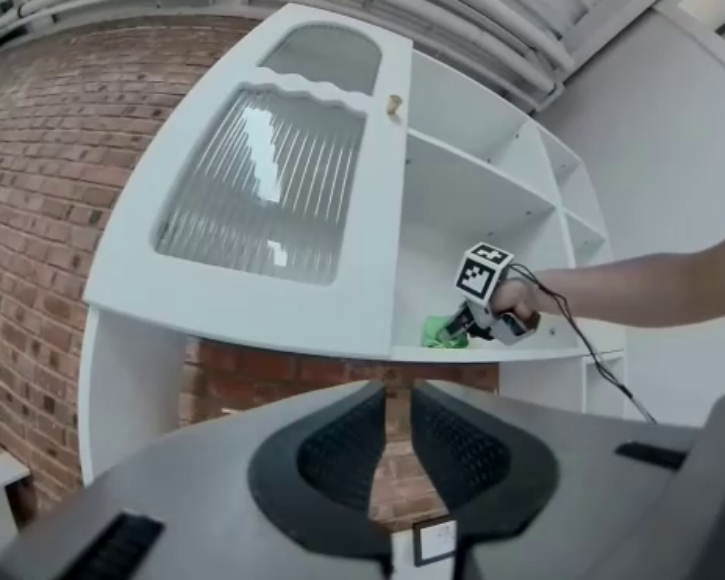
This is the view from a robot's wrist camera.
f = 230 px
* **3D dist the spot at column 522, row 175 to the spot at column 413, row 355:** 23.1 inches
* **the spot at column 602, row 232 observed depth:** 18.8 inches
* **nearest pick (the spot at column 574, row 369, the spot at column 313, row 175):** The spot at column 313, row 175
